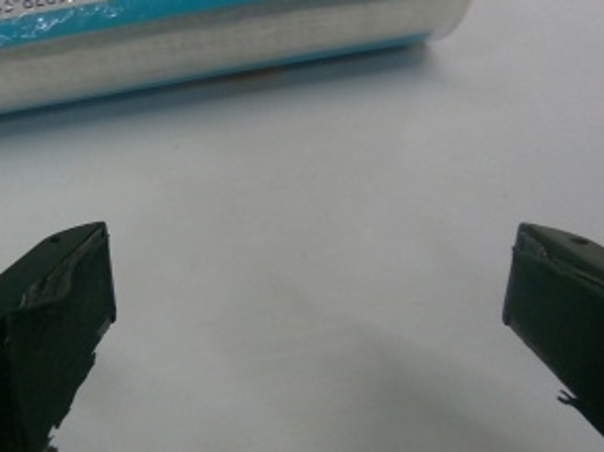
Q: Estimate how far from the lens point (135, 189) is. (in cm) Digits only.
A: 15.0
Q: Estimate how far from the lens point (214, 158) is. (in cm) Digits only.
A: 15.9
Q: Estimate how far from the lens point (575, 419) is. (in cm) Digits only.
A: 12.4
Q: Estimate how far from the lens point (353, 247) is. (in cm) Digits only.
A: 14.5
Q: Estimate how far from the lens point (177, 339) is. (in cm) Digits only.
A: 12.6
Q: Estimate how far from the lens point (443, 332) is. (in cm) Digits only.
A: 13.3
